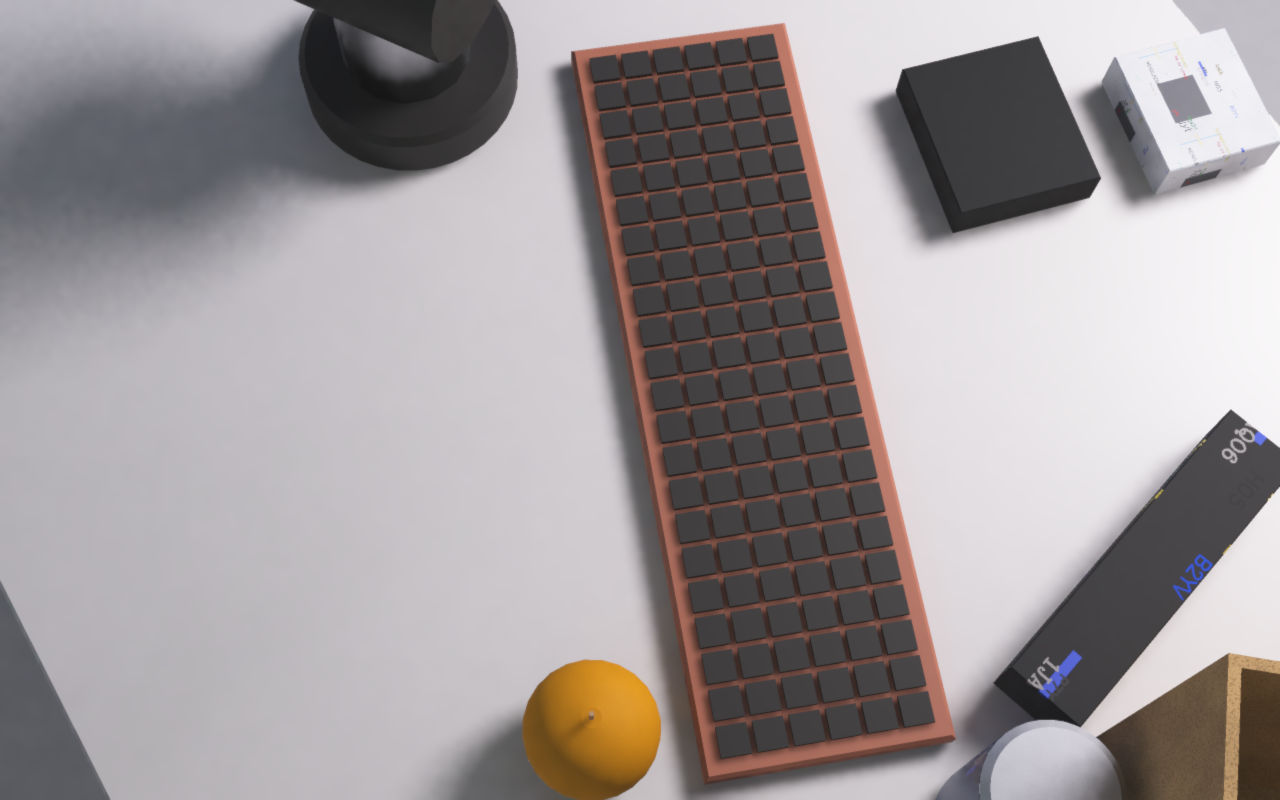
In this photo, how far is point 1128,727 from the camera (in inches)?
31.00

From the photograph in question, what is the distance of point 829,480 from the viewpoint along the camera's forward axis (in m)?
0.902

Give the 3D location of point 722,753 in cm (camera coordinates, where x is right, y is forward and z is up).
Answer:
(4.2, 84.8, -17.8)

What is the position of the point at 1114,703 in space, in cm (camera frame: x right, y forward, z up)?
(24.8, 88.0, -15.8)

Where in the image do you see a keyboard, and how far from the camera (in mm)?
(755, 410), 916 mm

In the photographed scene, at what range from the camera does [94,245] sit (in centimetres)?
96.0

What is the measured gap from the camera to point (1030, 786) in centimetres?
74.2

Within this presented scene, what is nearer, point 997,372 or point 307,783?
point 307,783

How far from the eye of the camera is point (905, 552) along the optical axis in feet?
2.926

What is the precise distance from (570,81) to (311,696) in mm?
391

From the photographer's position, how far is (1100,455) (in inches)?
36.60

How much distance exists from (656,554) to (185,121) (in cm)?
38.0

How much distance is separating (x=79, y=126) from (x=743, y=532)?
0.457 metres

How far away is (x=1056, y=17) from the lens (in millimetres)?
1033

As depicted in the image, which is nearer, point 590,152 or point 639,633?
point 639,633

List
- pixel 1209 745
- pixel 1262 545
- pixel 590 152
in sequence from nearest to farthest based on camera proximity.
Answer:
pixel 1209 745, pixel 1262 545, pixel 590 152

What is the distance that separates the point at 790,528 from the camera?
0.895m

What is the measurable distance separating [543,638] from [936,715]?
8.13 inches
